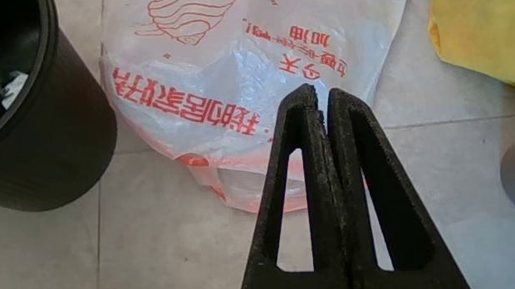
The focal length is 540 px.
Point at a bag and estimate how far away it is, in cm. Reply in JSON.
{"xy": [252, 9], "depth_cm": 59.6}
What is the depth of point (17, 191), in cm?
53.5
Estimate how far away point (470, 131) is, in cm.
66.6
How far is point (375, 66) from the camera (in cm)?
65.6
